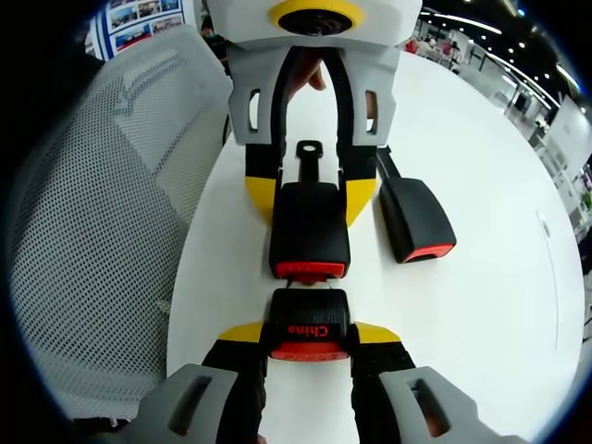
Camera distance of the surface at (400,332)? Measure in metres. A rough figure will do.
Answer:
0.12 metres.
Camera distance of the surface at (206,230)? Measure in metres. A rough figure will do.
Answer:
0.16 metres.
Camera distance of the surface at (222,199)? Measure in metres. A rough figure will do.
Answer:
0.18 metres.
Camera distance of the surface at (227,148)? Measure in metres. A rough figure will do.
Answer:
0.21 metres.
